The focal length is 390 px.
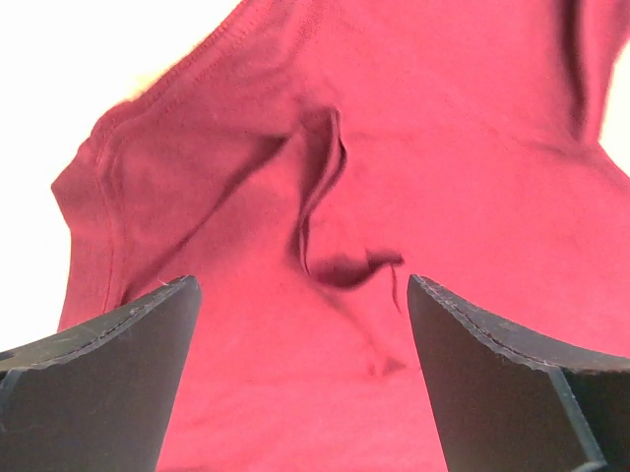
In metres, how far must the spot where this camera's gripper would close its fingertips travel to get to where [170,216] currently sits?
0.081

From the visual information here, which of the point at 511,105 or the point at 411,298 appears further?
the point at 511,105

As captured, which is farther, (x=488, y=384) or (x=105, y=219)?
(x=105, y=219)

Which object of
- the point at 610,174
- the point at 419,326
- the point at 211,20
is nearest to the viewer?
the point at 419,326

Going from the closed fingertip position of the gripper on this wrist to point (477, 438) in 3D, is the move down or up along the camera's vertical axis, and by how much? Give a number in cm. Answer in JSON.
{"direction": "down", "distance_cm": 2.9}

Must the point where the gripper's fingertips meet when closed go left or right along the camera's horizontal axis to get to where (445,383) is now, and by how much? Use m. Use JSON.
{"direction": "right", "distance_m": 0.043}

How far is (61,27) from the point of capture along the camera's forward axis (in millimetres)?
144

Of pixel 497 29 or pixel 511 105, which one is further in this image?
pixel 511 105

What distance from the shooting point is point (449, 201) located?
240mm

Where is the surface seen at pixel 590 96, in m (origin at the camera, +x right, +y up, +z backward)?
(0.173, 0.092, -0.242)

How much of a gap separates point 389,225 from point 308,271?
0.056 meters

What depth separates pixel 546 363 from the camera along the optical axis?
6.6 centimetres

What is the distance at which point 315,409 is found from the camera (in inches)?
11.14

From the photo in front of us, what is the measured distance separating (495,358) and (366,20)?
163mm

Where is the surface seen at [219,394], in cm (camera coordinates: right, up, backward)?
(-6.3, -9.8, -24.6)

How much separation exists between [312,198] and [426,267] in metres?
0.100

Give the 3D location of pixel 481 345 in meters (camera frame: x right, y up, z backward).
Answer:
(0.037, -0.023, -0.085)

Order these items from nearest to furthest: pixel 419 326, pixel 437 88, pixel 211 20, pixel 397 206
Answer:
pixel 419 326
pixel 211 20
pixel 437 88
pixel 397 206

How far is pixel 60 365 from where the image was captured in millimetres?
72

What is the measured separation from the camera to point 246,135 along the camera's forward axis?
0.599ft

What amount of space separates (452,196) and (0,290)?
245 millimetres

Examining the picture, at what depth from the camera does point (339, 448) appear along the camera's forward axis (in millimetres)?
312

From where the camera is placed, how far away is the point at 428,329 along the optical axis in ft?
0.410

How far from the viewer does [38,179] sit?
16.4 cm

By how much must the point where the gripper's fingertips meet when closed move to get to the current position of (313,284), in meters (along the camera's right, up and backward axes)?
(0.003, -0.010, -0.083)

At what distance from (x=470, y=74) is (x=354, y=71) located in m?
0.068

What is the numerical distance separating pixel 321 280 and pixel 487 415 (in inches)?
6.07
